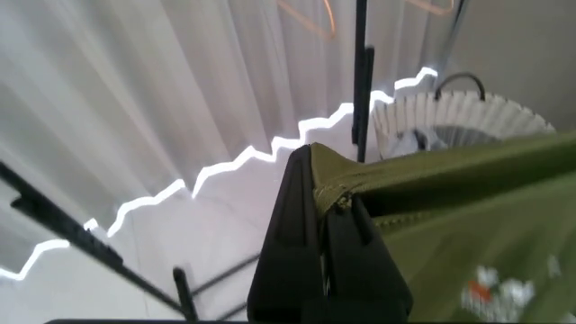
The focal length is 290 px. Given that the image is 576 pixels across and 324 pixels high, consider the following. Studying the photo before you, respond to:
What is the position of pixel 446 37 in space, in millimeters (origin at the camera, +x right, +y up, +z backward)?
(888, 704, -1618)

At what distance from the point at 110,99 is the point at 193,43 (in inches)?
14.49

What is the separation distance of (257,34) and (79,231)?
0.92 meters

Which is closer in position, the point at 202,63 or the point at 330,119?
the point at 202,63

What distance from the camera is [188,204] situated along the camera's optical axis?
1394 millimetres

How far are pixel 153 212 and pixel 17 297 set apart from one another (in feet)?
1.94

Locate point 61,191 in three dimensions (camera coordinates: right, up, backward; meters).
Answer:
(-0.913, -0.113, -1.164)

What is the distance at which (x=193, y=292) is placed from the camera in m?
1.10

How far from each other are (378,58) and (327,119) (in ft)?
1.36

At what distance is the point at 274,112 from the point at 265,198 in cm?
42.9

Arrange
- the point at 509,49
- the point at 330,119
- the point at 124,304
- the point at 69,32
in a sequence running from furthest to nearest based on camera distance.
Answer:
1. the point at 330,119
2. the point at 509,49
3. the point at 124,304
4. the point at 69,32

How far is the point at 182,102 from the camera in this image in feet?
3.93

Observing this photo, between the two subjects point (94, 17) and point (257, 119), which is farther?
point (257, 119)

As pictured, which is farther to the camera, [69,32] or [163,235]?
[163,235]

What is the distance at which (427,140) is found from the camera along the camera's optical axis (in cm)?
74.3

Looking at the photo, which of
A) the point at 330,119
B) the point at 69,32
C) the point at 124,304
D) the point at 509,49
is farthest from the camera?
the point at 330,119

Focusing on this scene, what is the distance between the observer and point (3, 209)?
1.12 metres

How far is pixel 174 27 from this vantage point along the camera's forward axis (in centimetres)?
101.0

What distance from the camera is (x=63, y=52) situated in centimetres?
90.6

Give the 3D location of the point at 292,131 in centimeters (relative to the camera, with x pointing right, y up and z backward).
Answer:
(3.0, 17.1, -159.2)

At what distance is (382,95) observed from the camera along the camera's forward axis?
1.73m

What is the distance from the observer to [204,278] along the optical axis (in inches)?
44.85

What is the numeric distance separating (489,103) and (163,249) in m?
1.34
